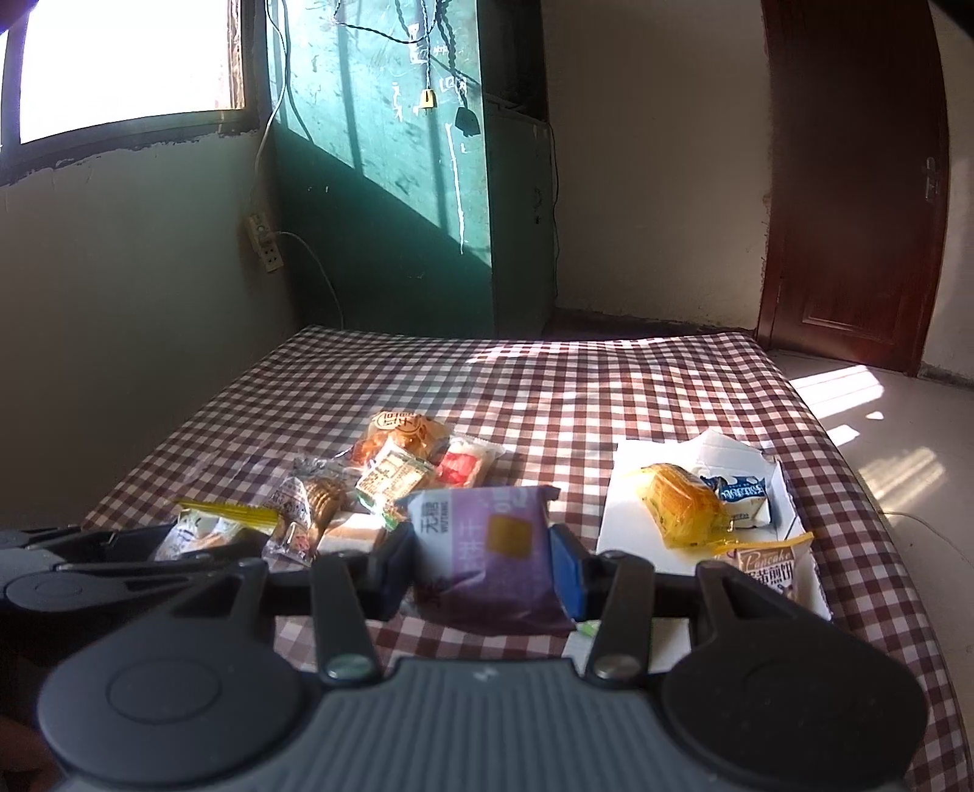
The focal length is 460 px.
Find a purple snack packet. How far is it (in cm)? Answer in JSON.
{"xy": [487, 554], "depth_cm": 12.6}
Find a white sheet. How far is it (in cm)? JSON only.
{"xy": [632, 505], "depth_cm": 39.0}
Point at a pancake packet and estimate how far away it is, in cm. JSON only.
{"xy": [770, 569], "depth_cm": 24.7}
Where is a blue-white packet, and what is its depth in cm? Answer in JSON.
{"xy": [740, 496], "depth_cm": 34.2}
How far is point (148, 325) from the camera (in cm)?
72.6
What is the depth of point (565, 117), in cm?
134.0
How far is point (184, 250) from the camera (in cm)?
77.9
